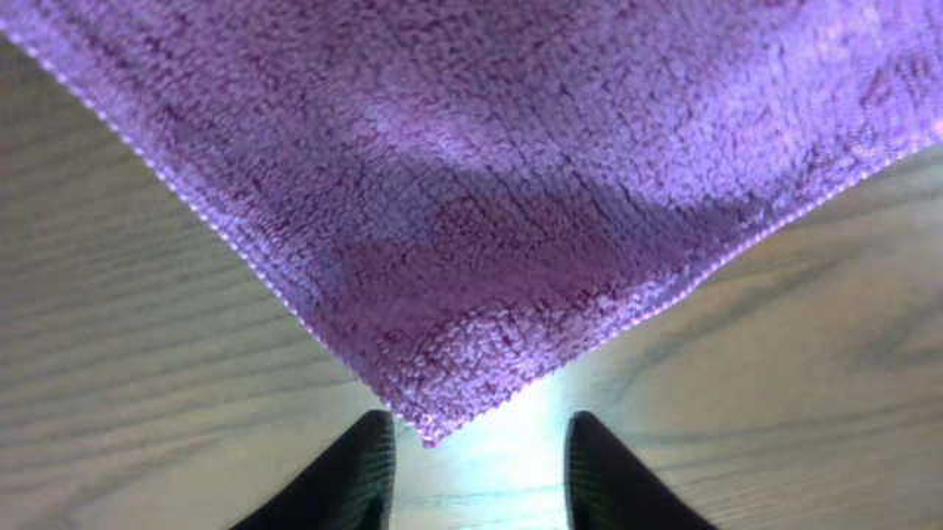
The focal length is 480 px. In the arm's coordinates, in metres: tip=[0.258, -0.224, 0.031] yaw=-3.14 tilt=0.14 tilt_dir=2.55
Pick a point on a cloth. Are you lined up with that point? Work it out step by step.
Cloth: pixel (482, 170)
Going straight down, the gripper lands at: (455, 315)
Error right in the image ~ 0.005 m
Error up in the image ~ 0.044 m
Image right, in the arm's axes = (cos(yaw), sin(yaw)) = (cos(-3.14), sin(-3.14)) = (-1.000, -0.002)
Image up, in the arm's axes = (-sin(yaw), cos(yaw)) = (0.002, -1.000)
Move = error right * image right + error up * image up = 0.005 * (-1.000, -0.002) + 0.044 * (0.002, -1.000) = (-0.005, -0.044) m
Goal = tip + move = (0.258, -0.224) + (-0.005, -0.044) = (0.253, -0.268) m
Distance to move = sqrt((-0.005)**2 + (-0.044)**2) = 0.044 m
Lined up (within 0.02 m)? 0.044 >= 0.02, so no
